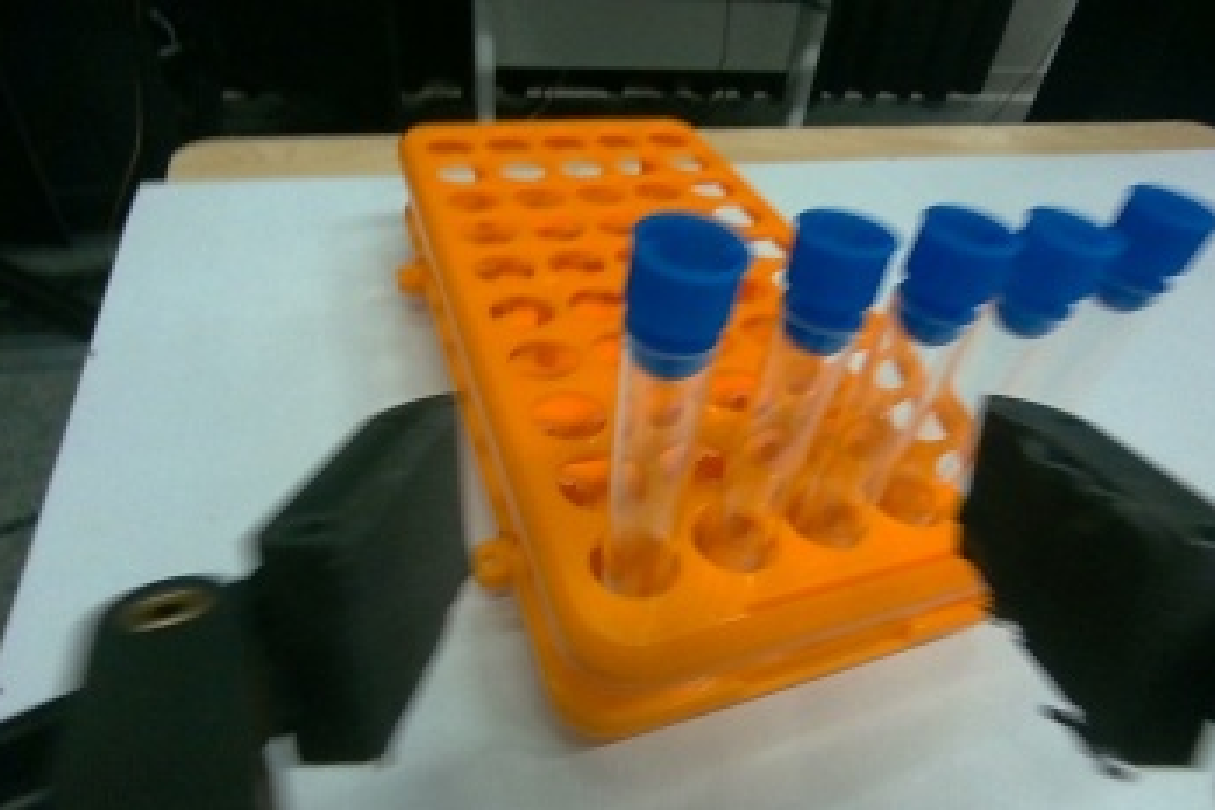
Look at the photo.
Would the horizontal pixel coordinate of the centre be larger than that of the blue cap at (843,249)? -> no
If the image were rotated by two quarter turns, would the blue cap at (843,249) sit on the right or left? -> left
